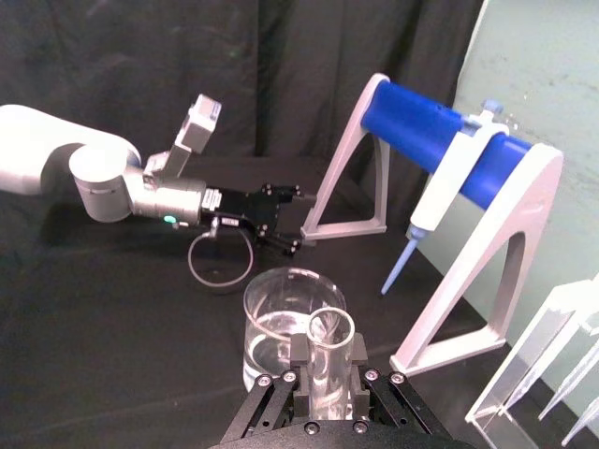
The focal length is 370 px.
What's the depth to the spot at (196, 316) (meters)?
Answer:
0.464 m
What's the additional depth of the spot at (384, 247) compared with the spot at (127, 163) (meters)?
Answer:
0.217 m
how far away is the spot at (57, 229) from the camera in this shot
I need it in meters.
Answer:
0.568 m
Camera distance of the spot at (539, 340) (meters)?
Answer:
0.312 m
